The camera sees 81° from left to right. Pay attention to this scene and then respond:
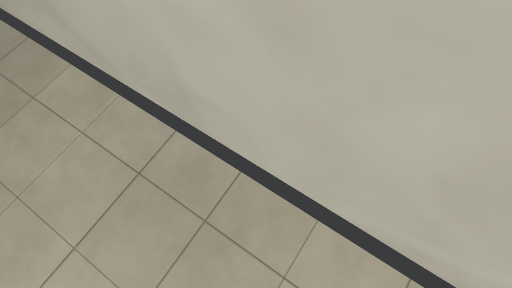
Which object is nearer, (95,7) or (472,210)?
(472,210)

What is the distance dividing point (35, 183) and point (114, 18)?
0.698 metres

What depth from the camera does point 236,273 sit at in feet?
2.930

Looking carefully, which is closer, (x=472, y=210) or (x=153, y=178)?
(x=472, y=210)

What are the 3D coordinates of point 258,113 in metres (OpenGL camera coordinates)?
(0.006, 0.070, -0.690)

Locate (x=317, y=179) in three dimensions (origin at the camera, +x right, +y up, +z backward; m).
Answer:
(0.166, -0.096, -0.805)

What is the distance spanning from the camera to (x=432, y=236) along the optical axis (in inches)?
26.37

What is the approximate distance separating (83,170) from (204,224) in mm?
491

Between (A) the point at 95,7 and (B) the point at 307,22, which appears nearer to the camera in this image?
(B) the point at 307,22

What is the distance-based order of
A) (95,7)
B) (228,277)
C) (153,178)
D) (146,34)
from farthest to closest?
(153,178) → (228,277) → (95,7) → (146,34)

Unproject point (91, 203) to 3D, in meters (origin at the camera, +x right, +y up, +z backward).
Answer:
(-0.558, -0.202, -1.013)

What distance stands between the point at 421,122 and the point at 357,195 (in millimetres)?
363

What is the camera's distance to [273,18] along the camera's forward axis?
1.356ft

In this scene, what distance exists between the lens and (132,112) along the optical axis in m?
1.160

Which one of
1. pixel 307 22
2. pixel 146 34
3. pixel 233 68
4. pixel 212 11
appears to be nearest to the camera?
pixel 307 22

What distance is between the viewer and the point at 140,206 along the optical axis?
3.275ft

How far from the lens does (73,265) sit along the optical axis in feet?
3.053

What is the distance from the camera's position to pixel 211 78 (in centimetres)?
68.8

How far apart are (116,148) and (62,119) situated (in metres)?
0.276

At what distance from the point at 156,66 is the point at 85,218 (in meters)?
0.568

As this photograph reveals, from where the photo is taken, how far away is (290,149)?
0.749 metres

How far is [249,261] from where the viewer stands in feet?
2.970

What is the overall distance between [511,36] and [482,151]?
175 millimetres
